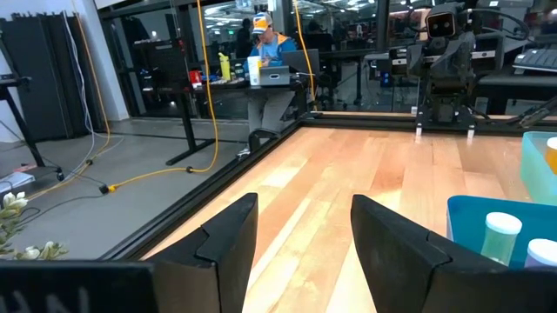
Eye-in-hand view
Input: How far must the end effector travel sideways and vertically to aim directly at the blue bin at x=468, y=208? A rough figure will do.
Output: 19 centimeters to the right / 9 centimeters down
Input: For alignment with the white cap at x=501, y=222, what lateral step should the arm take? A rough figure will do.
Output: 19 centimeters to the right
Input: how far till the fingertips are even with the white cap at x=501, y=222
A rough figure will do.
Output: 12 centimeters
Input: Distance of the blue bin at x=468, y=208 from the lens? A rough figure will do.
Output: 30 centimeters
